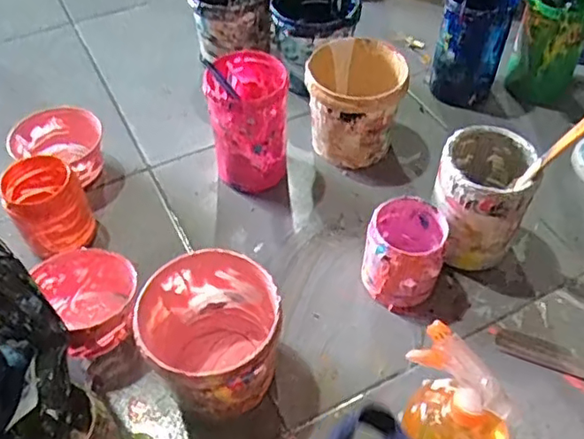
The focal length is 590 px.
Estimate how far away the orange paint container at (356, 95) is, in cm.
77.9
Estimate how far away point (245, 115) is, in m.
0.684
